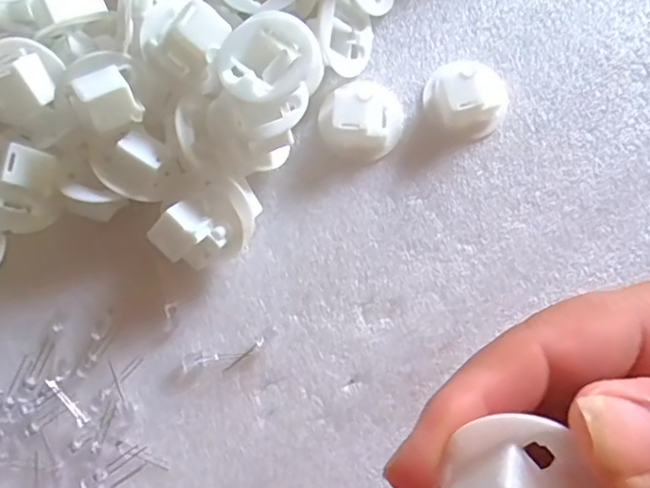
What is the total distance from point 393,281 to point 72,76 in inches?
5.23

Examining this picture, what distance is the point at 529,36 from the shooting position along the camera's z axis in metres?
0.243

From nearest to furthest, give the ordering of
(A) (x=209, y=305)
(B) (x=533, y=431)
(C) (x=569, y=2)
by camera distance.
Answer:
1. (B) (x=533, y=431)
2. (A) (x=209, y=305)
3. (C) (x=569, y=2)

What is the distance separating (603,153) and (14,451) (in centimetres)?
24.9

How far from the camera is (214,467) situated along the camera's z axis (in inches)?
8.35

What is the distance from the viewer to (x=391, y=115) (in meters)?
0.231

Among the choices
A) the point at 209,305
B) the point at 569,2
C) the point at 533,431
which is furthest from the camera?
the point at 569,2

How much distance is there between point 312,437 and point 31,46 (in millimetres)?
168

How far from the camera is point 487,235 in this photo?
22.7cm

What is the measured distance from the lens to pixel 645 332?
0.127 metres

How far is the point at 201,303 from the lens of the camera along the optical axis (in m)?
0.224

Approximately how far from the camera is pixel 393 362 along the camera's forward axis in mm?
218

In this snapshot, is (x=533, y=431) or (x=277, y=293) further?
(x=277, y=293)

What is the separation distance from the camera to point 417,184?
23.2 cm

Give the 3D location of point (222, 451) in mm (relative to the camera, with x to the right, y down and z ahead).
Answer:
(-37, 75, 214)

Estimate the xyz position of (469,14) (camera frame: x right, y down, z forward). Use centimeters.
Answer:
(6.1, -9.6, 24.6)

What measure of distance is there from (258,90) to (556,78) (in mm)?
125

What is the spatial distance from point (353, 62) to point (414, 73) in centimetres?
2.6

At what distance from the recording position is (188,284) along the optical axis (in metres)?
0.225

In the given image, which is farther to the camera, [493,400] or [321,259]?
[321,259]

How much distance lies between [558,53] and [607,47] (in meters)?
0.021

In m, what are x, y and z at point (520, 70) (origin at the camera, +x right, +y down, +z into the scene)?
(0.081, -0.071, 0.240)
